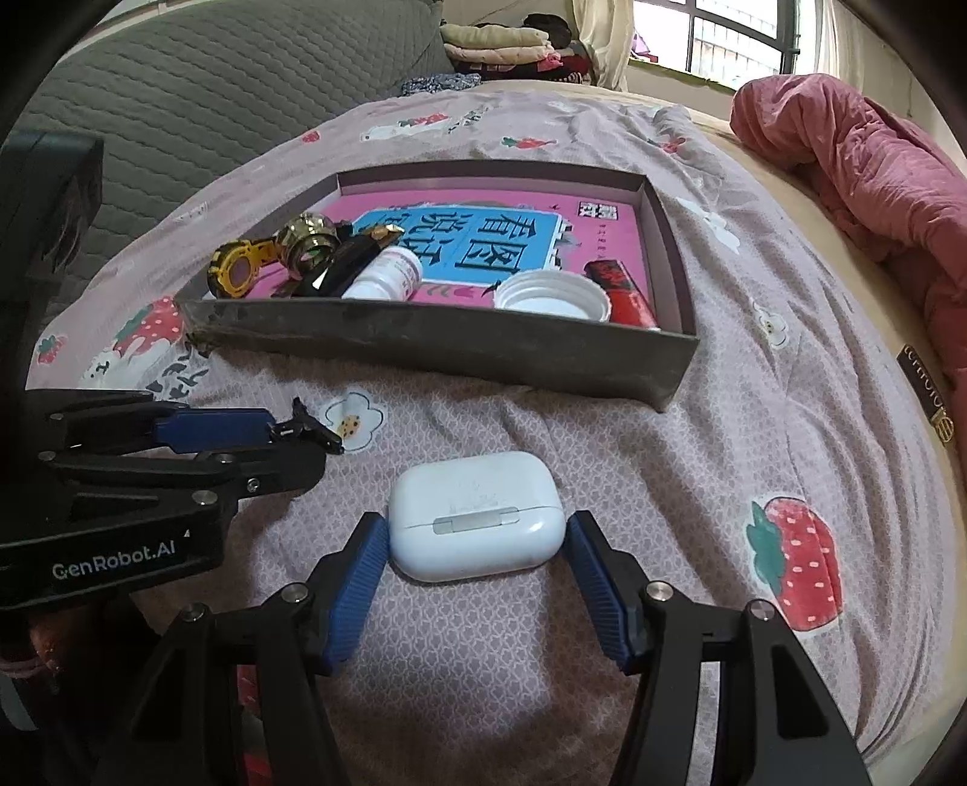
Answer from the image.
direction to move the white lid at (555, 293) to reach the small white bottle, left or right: left
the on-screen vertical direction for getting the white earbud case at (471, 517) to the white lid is up
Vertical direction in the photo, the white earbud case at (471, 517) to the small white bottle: up.
